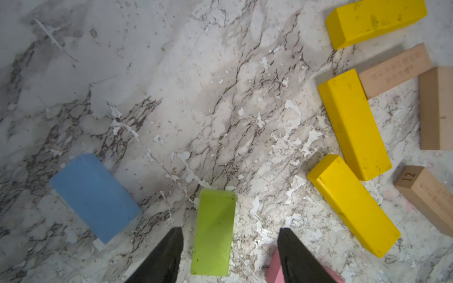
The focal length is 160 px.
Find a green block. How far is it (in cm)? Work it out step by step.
Position in the image: (212, 232)
Opposite edges: (195, 230), (232, 235)
Size in the image = sqrt((232 - 195)^2 + (235 - 230)^2) = 37 px
Real size ≈ 2.9 cm
Depth = focal length * real size / size in the image = 160 * 2.9 / 37 = 12.5 cm
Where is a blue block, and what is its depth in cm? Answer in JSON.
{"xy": [95, 196], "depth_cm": 11.9}
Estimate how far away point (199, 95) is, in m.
0.143
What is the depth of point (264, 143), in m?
0.149
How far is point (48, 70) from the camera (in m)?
0.131
